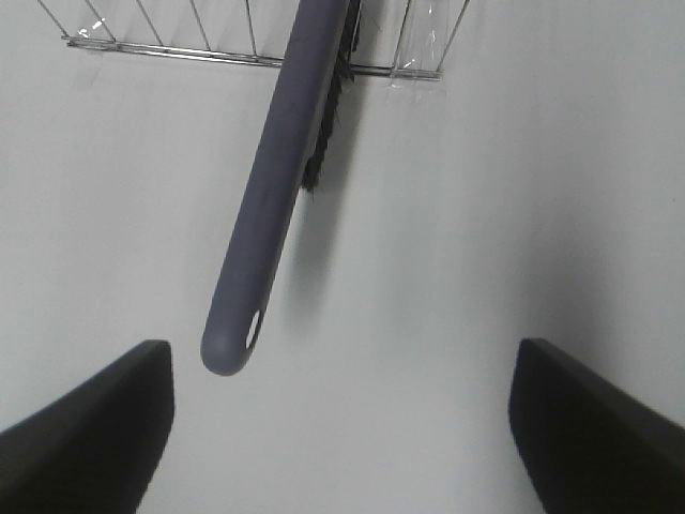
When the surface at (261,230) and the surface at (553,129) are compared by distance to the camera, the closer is the surface at (261,230).
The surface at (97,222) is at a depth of 411 millimeters.
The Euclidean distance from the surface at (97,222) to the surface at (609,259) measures 399 millimeters.
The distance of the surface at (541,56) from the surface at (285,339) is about 310 millimeters.
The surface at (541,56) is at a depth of 445 millimeters.
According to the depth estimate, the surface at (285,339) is 408 millimeters from the camera.
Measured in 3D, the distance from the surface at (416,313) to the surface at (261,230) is 176 millimeters.
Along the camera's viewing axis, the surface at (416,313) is 415 millimeters out.
